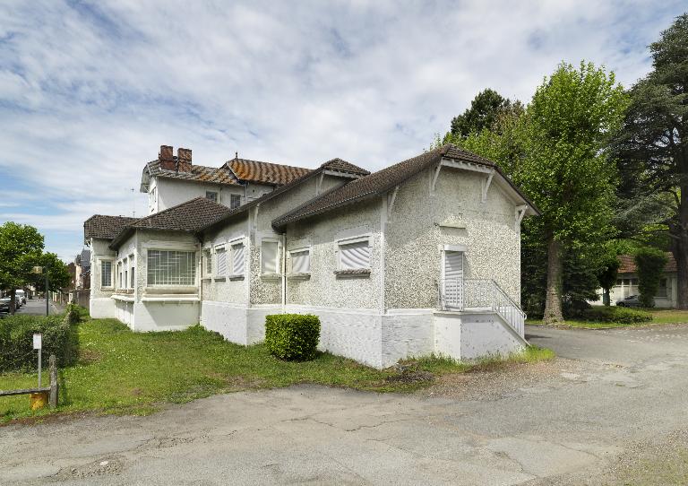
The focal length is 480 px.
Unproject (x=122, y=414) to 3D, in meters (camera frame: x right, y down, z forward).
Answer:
(-3.96, 3.07, 8.59)

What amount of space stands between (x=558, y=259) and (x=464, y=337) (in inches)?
583

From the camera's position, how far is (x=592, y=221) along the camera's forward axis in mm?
22844

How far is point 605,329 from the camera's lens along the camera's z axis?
22438 mm

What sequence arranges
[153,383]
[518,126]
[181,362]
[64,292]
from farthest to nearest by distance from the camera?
[64,292]
[518,126]
[181,362]
[153,383]

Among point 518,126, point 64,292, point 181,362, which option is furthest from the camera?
point 64,292

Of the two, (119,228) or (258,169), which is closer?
(119,228)

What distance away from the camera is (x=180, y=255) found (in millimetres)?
22031

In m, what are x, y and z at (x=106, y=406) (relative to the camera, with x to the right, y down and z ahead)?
(-4.48, 3.08, 9.05)

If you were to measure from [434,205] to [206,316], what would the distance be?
11.9 metres

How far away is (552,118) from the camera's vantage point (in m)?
23.7

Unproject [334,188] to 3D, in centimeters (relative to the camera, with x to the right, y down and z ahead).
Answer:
(-36, -209, 1858)

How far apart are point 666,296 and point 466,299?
3720 centimetres

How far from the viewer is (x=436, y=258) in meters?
13.6

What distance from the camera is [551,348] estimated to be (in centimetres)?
1628

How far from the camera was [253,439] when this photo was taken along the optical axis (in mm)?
7227

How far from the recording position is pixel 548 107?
23812 millimetres

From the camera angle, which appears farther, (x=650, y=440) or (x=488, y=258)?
(x=488, y=258)

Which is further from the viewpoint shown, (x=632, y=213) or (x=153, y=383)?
(x=632, y=213)

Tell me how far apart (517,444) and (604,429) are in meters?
1.74

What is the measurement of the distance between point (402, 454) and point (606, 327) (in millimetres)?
20284

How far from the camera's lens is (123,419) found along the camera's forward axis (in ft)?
27.4

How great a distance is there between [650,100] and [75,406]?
33.8 meters
